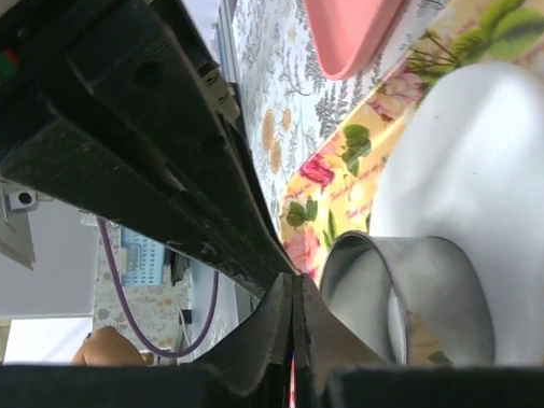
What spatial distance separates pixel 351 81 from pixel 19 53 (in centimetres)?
19.3

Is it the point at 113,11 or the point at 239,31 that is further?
the point at 239,31

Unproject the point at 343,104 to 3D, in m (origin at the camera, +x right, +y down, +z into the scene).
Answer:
(0.043, -0.059, 0.279)

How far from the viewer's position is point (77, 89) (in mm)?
118

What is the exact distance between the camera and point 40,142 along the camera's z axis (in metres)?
0.110

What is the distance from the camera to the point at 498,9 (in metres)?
0.152

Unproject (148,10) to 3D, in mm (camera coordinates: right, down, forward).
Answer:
(-28, -44, 109)

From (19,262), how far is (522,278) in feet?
3.586

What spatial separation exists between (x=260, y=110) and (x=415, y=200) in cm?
31.0

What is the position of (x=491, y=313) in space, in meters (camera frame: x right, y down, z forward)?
(0.066, 0.033, 0.136)

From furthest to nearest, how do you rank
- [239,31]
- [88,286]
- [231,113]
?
[88,286] > [239,31] > [231,113]

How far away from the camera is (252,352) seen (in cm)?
8.1

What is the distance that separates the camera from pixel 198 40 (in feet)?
0.528

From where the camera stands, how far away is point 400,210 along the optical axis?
189 millimetres

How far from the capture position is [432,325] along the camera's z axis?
134 millimetres

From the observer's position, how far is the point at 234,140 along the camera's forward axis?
0.196 m

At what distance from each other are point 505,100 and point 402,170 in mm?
60

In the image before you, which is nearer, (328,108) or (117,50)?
(117,50)

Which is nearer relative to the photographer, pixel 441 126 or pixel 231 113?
pixel 441 126

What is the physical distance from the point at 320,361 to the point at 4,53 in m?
0.099

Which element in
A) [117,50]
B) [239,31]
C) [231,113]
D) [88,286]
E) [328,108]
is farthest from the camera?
[88,286]

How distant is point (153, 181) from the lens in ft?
0.452
